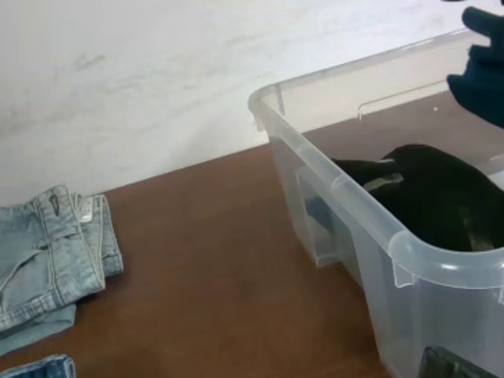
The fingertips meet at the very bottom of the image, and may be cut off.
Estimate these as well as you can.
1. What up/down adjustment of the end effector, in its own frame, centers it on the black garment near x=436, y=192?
Down 4.8 cm.
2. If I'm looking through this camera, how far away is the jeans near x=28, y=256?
47.0 cm.
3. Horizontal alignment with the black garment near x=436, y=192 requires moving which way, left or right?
Right.
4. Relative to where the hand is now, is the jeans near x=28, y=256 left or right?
Left.
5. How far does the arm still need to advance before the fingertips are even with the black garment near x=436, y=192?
20.8 cm.
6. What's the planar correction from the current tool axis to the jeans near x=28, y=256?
Left 18.1 cm; down 17.5 cm.
